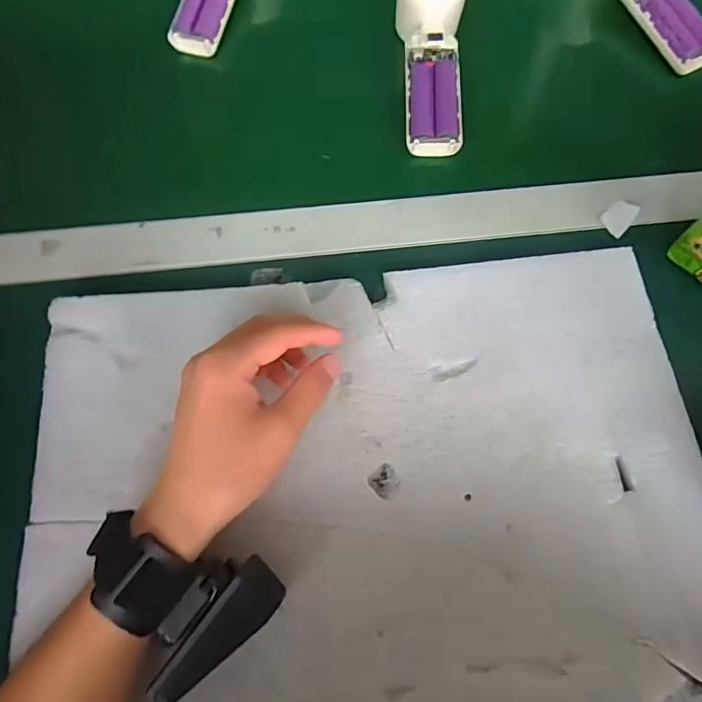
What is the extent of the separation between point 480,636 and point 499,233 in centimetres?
26.3

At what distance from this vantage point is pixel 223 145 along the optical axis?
753mm

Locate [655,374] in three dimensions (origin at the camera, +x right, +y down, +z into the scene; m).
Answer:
(0.195, 0.014, 0.303)

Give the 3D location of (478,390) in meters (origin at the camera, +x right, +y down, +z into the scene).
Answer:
(0.082, 0.024, 0.308)

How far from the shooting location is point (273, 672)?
271 mm

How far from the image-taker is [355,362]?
1.027ft

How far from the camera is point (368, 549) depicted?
28.7 centimetres

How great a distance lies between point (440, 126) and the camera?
0.357 meters

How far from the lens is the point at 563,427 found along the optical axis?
30.1 centimetres

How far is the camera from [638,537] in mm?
286

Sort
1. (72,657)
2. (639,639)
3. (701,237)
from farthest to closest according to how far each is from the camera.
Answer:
(701,237) > (639,639) > (72,657)

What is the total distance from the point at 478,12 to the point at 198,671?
70.4 cm

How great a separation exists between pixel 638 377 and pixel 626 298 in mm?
55

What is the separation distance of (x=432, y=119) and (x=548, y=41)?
0.346 metres

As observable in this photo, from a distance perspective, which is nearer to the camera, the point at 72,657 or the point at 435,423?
the point at 72,657

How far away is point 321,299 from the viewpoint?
32.5cm

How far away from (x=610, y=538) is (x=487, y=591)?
80mm

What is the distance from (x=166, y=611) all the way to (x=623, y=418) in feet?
0.918

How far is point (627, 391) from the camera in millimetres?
304

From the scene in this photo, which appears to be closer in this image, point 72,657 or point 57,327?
point 72,657

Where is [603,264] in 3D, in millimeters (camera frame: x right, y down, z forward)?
(176, -61, 326)

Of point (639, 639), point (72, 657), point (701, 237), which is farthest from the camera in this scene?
point (701, 237)
